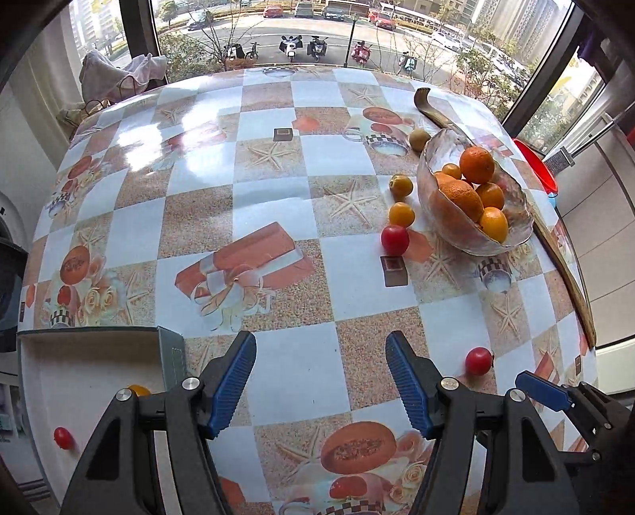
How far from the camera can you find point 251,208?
194mm

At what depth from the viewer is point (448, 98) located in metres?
0.321

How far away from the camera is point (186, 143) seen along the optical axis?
224mm

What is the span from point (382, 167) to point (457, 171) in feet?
0.258

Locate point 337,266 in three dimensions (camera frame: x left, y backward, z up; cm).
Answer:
(-1.4, -18.0, -0.7)

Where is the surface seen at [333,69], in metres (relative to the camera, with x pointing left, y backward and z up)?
(-0.024, -0.298, 0.290)

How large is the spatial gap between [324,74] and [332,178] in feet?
0.709

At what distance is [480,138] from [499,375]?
33.5cm

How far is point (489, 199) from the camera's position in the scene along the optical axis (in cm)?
19.2

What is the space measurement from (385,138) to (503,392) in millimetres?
286

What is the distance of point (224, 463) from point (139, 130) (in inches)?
14.85

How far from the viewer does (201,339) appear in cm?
14.9

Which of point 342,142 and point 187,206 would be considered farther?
point 342,142

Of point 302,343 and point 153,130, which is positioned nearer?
point 302,343

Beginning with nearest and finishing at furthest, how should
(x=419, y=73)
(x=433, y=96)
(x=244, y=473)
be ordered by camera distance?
(x=244, y=473), (x=433, y=96), (x=419, y=73)

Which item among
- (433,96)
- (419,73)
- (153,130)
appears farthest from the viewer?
(419,73)

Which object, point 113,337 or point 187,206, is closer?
point 113,337

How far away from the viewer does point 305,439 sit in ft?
0.420

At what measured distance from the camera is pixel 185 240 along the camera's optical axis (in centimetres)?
17.7

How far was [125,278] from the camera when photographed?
0.520ft

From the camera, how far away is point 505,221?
6.97 inches

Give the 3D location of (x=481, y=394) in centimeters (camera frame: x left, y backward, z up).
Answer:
(-6.1, -6.5, -5.0)

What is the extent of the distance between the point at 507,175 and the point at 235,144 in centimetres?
28.7
